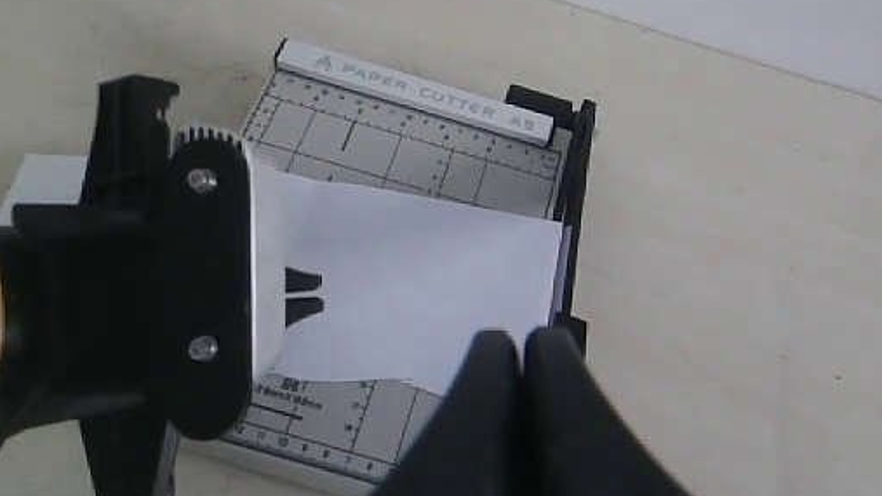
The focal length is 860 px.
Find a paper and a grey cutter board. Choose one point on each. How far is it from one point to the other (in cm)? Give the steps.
Paper: at (423, 274), depth ~ 44.4 cm
Grey cutter board: at (334, 439), depth ~ 39.3 cm
Offset across the image ~ 7.5 cm
Depth offset = 44.4 - 39.3 = 5.1 cm
Total distance = sqrt(offset across the image**2 + depth offset**2) = sqrt(7.5**2 + 5.1**2) = 9.1 cm
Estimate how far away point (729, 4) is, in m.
0.585
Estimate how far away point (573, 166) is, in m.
0.490
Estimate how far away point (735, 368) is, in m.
0.488
